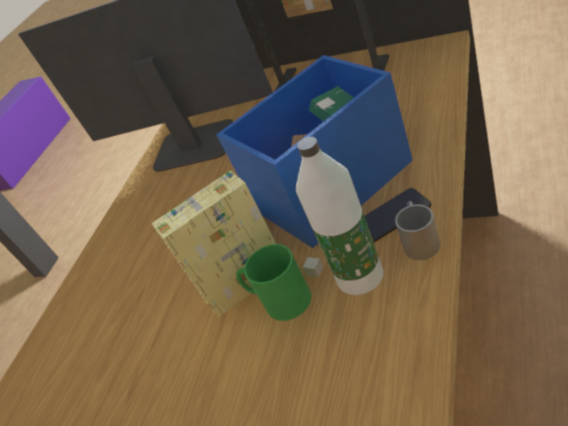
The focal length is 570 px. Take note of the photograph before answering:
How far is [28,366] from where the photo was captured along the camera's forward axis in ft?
3.864

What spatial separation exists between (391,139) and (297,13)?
53.1 cm

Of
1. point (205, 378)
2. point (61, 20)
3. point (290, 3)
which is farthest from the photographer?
point (290, 3)

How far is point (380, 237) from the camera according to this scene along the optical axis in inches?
42.96

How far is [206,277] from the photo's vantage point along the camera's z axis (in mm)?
1035

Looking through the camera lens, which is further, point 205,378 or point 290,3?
point 290,3

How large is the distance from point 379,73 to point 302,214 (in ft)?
1.021

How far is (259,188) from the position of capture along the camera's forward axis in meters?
1.151

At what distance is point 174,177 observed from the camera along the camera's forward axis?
150.8cm

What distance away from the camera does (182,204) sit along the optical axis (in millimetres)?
1005

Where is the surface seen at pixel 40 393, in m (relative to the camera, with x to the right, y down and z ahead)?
(-0.469, 0.347, 1.111)

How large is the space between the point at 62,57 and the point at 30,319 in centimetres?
143.6

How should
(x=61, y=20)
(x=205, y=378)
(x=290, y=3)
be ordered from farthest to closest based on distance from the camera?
(x=290, y=3), (x=61, y=20), (x=205, y=378)

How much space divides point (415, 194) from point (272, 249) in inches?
12.52

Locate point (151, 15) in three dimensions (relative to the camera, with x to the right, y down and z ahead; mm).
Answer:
(-305, -455, 1329)

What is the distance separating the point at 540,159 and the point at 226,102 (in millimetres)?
1273

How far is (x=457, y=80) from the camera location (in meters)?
1.383

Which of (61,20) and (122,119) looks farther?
(122,119)

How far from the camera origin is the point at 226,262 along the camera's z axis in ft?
3.425

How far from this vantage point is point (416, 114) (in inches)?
52.83

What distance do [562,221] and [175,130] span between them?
1280 millimetres

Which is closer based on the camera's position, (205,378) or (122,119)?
(205,378)

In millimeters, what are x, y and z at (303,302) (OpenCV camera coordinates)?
(34, 159, 1020)
